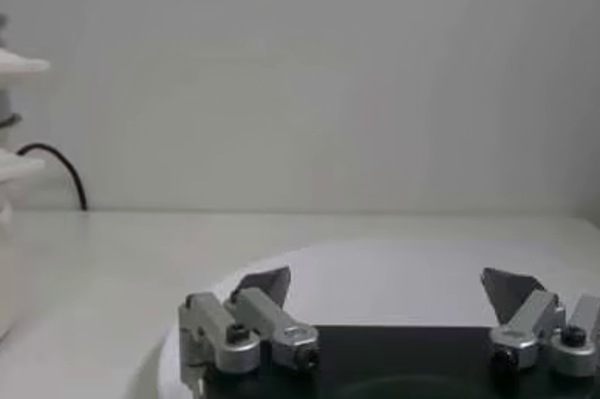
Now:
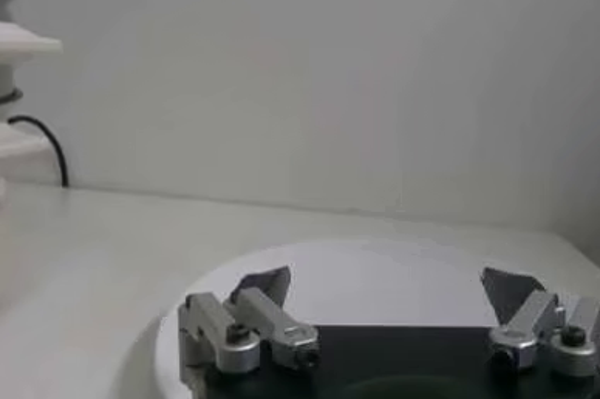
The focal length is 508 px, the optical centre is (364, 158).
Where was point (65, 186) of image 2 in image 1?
[82, 210]
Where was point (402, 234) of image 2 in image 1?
[420, 230]
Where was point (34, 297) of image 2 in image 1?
[49, 320]
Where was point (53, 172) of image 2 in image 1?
[70, 197]
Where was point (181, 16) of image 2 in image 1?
[181, 30]
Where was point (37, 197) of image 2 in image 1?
[56, 221]
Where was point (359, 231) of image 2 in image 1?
[375, 231]
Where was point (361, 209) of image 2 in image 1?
[377, 209]
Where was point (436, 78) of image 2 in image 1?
[442, 68]
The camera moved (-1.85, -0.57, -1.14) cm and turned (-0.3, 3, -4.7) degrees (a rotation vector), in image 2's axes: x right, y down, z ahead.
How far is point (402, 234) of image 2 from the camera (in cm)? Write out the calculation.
Match in image 1: (420, 230)
Lens distortion: small
Without the rotation = (420, 230) rotated by (0.3, -3, 4.7) degrees = (387, 230)
Disparity in x = 387 - 402 = -15 px
Pixels from centre = 387 - 364 = 23 px
Depth = (focal length × move right - pixels from centre × move ahead) / disparity = (508 × (-1.85) - 23 × (-1.14)) / (-15) = (-939.8 - (-26.22)) / (-15) = -913.58 / (-15) = 60.9 cm
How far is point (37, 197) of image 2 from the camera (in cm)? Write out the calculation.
Match in image 1: (56, 221)
Lens distortion: small
Without the rotation = (56, 221) rotated by (0.3, -3, 4.7) degrees = (14, 193)
Disparity in x = 14 - 37 = -23 px
Pixels from centre = 14 - 364 = -350 px
Depth = (focal length × move right - pixels from centre × move ahead) / disparity = (508 × (-1.85) - (-350) × (-1.14)) / (-23) = (-939.8 - 399) / (-23) = -1338.8 / (-23) = 58.2 cm
